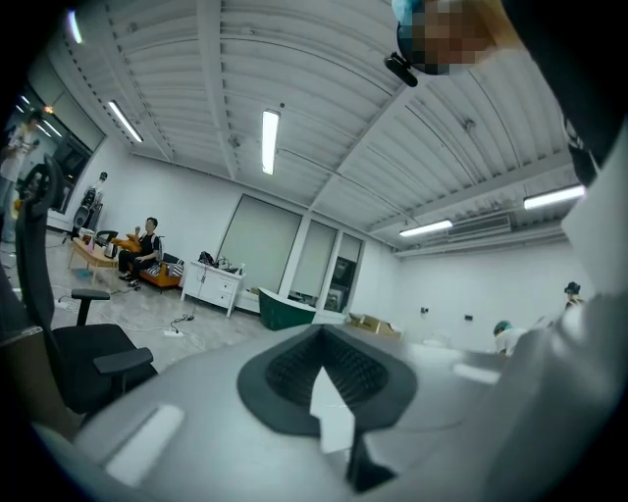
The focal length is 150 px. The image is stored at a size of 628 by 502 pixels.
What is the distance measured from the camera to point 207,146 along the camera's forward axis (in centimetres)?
198.0

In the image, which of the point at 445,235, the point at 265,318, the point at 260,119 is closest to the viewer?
the point at 260,119

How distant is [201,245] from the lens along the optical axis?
2.580 m

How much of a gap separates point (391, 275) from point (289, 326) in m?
3.064

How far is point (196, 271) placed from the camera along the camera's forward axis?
2077 millimetres

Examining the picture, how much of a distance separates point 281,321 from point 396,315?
10.195 ft

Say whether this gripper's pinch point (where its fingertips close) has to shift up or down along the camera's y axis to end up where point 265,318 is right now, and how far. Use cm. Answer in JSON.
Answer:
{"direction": "down", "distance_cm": 110.6}

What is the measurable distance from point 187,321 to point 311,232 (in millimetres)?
2873

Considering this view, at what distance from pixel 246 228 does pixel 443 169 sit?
11.602 feet

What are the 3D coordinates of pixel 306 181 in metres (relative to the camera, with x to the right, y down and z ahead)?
(-0.213, -1.304, 2.594)

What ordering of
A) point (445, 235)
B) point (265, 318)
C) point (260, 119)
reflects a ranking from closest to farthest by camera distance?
point (260, 119), point (265, 318), point (445, 235)

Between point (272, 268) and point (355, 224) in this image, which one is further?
point (355, 224)

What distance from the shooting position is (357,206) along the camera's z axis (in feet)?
9.683

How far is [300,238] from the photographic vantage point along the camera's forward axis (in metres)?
3.286

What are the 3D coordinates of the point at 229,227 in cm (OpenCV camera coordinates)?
(-188.4, -50.7, 284.1)

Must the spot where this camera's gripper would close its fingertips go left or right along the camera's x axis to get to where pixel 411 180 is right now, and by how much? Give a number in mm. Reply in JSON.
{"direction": "right", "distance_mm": 1350}

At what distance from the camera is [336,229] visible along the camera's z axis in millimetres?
3667

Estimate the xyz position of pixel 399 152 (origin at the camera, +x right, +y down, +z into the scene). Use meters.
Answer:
(0.990, -1.208, 1.461)

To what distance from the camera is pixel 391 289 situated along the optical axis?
3905mm

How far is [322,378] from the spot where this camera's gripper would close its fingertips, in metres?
1.004

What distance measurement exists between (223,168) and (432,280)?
17.753 feet

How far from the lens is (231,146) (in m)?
1.903

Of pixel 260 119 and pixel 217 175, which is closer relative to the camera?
pixel 260 119

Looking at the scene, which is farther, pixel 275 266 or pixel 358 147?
pixel 275 266

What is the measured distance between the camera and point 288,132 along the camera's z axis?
1.606 m

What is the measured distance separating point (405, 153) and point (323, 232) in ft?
7.958

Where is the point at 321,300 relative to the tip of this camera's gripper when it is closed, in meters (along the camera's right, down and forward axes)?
(0.066, 1.062, 3.166)
